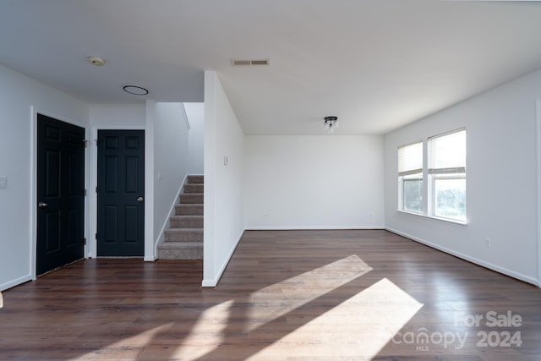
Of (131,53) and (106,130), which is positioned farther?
(106,130)

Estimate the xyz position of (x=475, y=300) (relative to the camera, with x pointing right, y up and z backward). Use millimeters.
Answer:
(2080, -1218, -2482)

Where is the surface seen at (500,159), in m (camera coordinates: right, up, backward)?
(3.05, 0.28, -3.24)

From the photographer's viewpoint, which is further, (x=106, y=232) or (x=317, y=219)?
(x=317, y=219)

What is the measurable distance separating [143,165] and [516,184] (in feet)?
17.3

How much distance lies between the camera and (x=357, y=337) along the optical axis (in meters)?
1.91

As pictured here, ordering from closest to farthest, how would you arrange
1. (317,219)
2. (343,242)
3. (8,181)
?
(8,181)
(343,242)
(317,219)

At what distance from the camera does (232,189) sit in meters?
4.25

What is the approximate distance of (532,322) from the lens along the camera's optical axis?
6.84ft

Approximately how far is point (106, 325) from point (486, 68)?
4582 millimetres

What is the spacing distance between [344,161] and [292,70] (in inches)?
161

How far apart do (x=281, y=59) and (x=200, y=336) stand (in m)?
2.64

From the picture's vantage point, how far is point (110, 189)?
402 centimetres

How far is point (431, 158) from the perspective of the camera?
4.67 m

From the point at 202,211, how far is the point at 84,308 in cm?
255

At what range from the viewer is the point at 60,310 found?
7.58 ft

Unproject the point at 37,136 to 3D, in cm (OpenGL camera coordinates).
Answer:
(-298, 56, -313)

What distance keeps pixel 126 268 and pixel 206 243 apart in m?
1.57

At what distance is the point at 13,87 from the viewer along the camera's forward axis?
284 centimetres

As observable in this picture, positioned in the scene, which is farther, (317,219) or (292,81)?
(317,219)

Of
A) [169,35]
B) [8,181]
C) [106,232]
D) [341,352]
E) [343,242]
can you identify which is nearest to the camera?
[341,352]

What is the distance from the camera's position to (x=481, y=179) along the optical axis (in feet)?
11.6

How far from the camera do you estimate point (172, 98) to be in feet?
12.6
